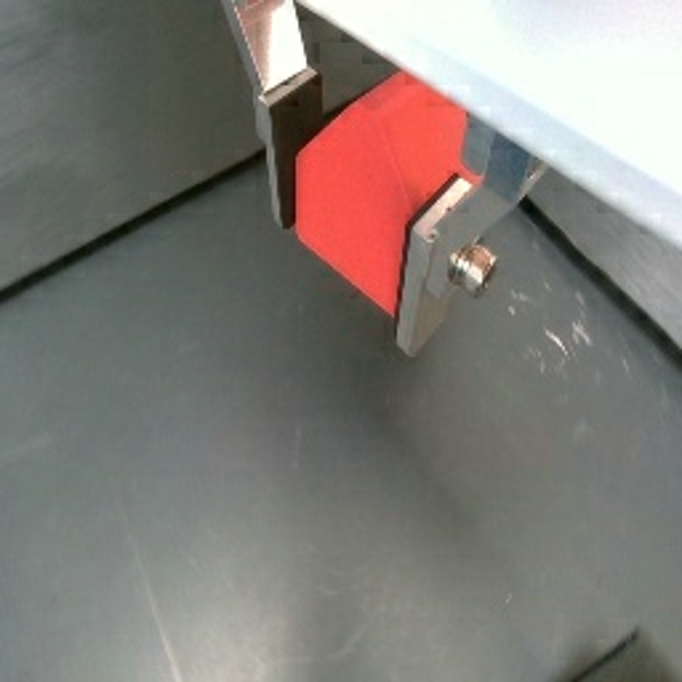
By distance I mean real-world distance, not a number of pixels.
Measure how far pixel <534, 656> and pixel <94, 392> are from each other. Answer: 207 mm.
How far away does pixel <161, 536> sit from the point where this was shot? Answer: 171 mm.
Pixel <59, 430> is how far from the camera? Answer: 188 mm.
